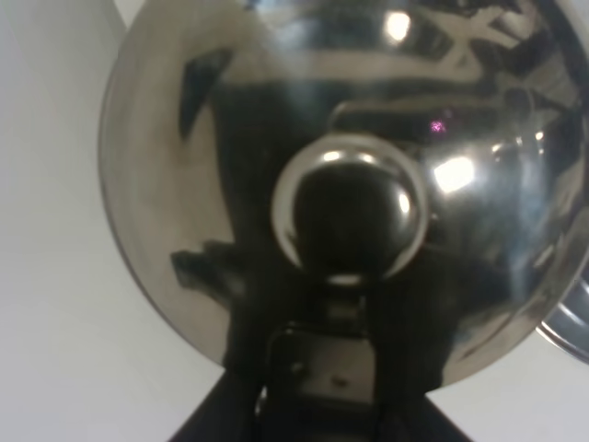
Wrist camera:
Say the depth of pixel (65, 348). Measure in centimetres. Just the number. 31.8
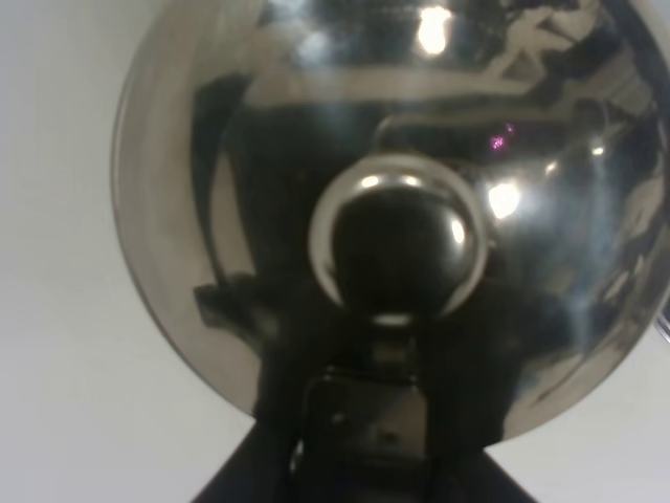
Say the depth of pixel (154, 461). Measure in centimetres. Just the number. 33.6
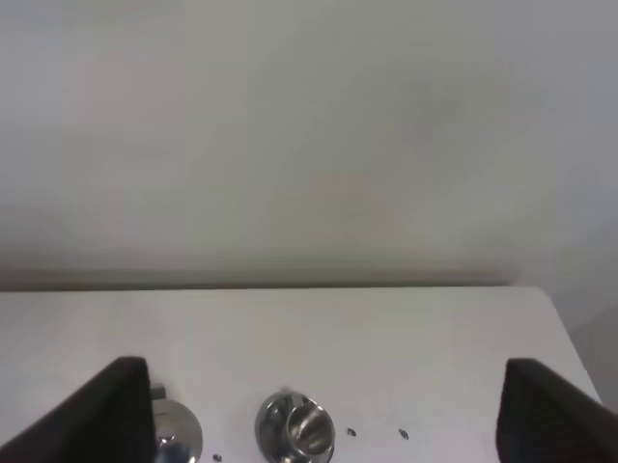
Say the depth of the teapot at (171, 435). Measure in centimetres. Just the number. 52.3
